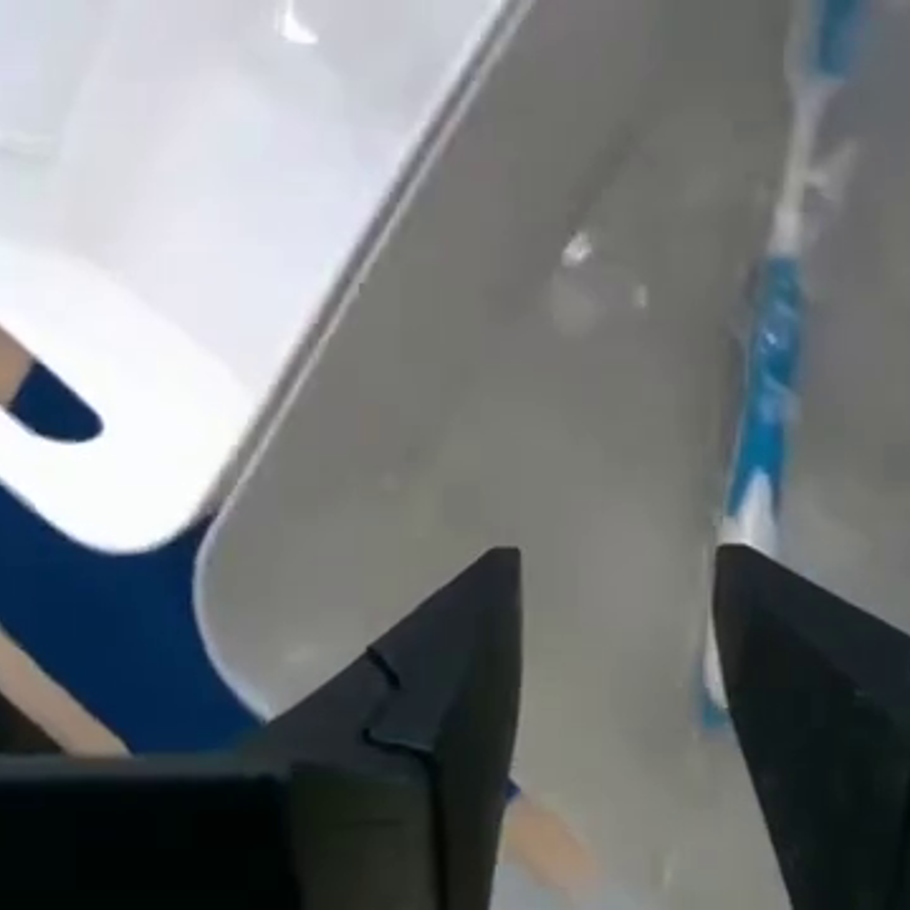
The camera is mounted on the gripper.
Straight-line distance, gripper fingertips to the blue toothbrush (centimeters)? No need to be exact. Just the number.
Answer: 10
